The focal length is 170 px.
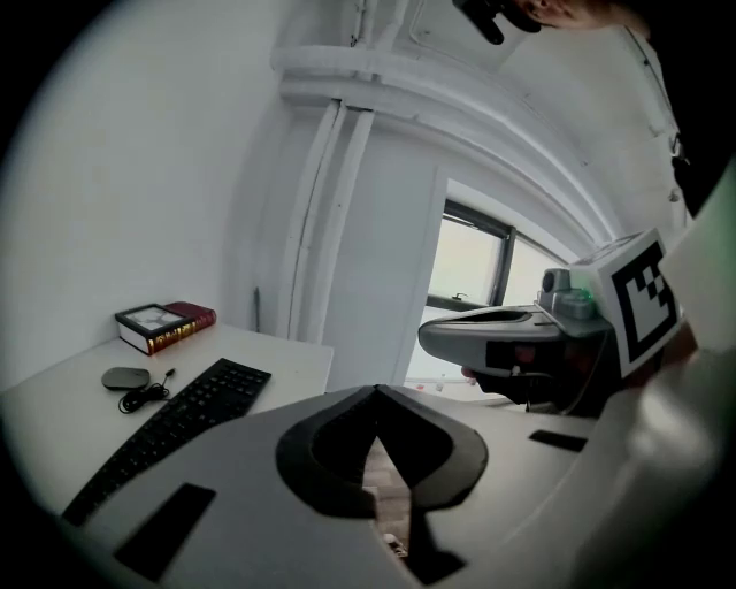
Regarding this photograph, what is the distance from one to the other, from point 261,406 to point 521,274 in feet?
7.01

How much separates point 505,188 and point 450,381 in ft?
5.74

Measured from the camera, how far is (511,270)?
4.619ft

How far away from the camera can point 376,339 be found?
1.09 meters

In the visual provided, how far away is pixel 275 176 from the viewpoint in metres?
0.85

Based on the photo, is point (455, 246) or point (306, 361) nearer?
point (306, 361)

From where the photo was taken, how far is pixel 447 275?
1.36m

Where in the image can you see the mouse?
(125,379)

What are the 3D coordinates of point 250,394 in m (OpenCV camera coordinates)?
(-0.208, 0.168, 0.242)

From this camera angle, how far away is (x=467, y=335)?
9.6 centimetres

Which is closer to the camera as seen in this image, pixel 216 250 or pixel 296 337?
pixel 216 250

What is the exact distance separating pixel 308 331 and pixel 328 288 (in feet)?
0.83

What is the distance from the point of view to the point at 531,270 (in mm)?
1452

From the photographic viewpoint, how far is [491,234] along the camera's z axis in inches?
53.03

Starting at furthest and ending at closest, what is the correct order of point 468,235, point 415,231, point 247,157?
point 468,235, point 415,231, point 247,157

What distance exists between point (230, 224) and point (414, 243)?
3.236ft

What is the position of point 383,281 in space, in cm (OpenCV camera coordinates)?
(7.6, -9.3, 102.1)

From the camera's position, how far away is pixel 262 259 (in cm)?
94.4
